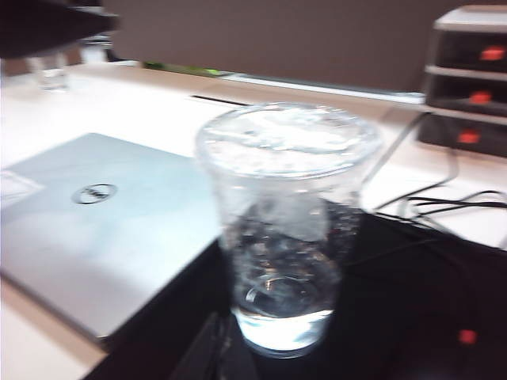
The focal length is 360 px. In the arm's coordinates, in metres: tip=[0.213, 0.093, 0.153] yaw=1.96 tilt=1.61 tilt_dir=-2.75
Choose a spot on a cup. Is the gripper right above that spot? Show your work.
Cup: at (285, 222)
Where the gripper would land: below the image
Error right in the image ≈ 0.020 m
Error up in the image ≈ 0.071 m
Image right, in the arm's axes = (cos(yaw), sin(yaw)) = (cos(1.96), sin(1.96)) = (-0.379, 0.925)
Image up, in the arm's axes = (-sin(yaw), cos(yaw)) = (-0.925, -0.379)
Move = error right * image right + error up * image up = 0.020 * (-0.379, 0.925) + 0.071 * (-0.925, -0.379) = (-0.073, -0.008) m
New position = tip + move = (0.213, 0.093) + (-0.073, -0.008) = (0.140, 0.085) m
Distance to move = sqrt((-0.073)^2 + (-0.008)^2) = 0.073 m
Lined up (within 0.02 m)? 0.073 >= 0.02, so no
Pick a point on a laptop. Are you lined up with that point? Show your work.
Laptop: at (95, 229)
Where the gripper would land: below the image
Error right in the image ≈ -0.149 m
Error up in the image ≈ 0.206 m
Image right, in the arm's axes = (cos(yaw), sin(yaw)) = (cos(1.96), sin(1.96)) = (-0.379, 0.925)
Image up, in the arm's axes = (-sin(yaw), cos(yaw)) = (-0.925, -0.379)
Move = error right * image right + error up * image up = -0.149 * (-0.379, 0.925) + 0.206 * (-0.925, -0.379) = (-0.134, -0.216) m
New position = tip + move = (0.213, 0.093) + (-0.134, -0.216) = (0.079, -0.123) m
Distance to move = sqrt((-0.134)^2 + (-0.216)^2) = 0.254 m
Lined up (within 0.02 m)? 0.254 >= 0.02, so no
